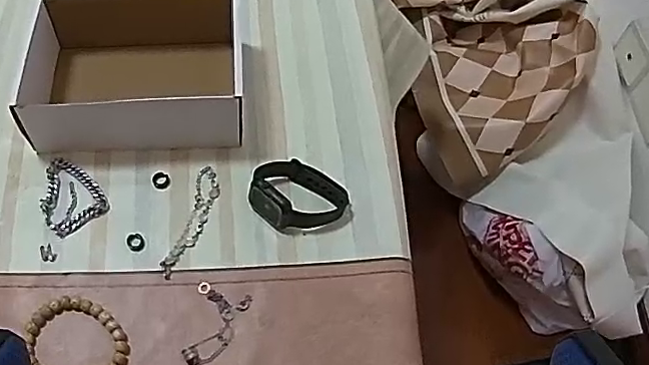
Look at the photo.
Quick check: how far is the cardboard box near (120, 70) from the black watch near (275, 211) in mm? 207 mm.
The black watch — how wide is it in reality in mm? 78 mm.
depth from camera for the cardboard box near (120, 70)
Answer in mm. 550 mm.
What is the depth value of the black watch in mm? 463 mm.
